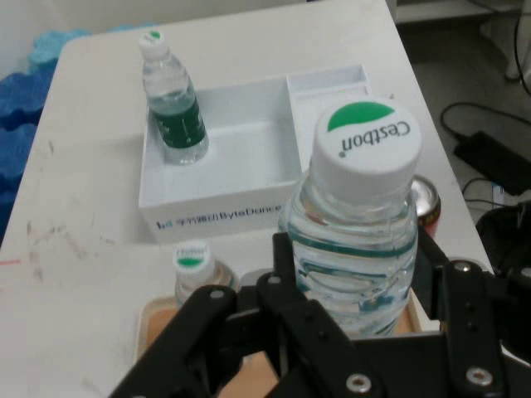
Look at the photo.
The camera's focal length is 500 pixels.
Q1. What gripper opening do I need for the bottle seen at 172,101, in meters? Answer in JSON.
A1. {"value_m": 0.058}

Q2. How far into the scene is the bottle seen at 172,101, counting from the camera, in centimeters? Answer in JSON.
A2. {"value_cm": 61.3}

